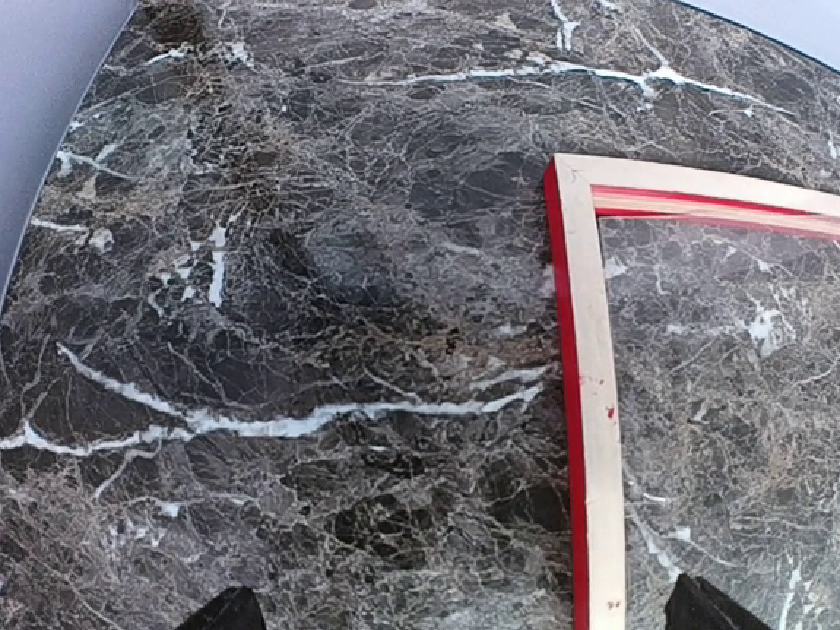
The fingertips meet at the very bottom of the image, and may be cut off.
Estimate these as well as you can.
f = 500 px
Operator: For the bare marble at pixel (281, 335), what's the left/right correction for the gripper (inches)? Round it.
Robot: Left by 3 in.
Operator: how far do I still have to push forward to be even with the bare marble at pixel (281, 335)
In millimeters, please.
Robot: 124 mm.
